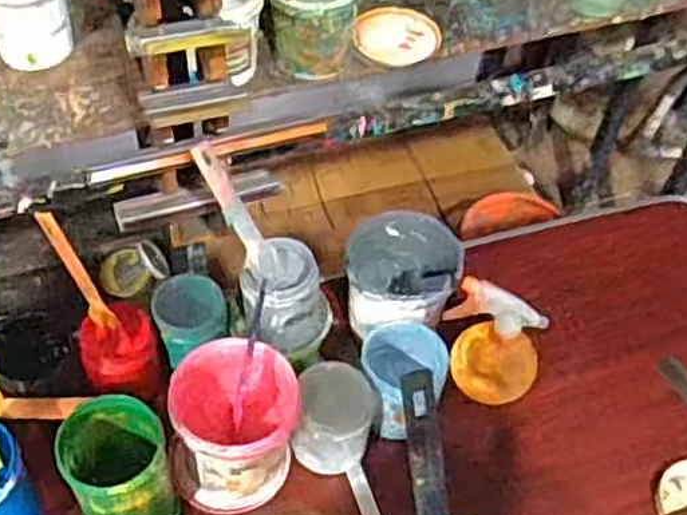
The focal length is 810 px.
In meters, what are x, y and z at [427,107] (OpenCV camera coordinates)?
(0.111, -0.206, 1.156)

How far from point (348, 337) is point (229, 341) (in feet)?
0.66

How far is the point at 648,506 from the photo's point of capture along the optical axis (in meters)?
0.89

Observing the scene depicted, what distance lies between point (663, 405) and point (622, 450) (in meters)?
0.08

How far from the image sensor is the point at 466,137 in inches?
80.37

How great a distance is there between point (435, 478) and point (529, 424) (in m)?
0.26

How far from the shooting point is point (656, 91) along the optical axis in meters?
1.82

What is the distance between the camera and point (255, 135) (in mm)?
951

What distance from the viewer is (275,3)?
41.82 inches

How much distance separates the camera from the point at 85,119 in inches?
42.39

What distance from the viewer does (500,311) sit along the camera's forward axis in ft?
2.79

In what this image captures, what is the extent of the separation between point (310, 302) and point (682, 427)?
44.0 cm

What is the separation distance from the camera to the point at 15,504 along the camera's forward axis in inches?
30.21

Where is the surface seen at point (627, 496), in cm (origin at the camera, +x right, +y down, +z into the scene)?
(29.8, 25.7, 89.7)

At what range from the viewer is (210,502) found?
834 mm

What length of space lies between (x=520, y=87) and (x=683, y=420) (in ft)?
1.65

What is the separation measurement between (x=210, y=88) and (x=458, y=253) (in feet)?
1.08

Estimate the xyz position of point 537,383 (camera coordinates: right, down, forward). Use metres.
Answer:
(0.214, 0.143, 0.940)
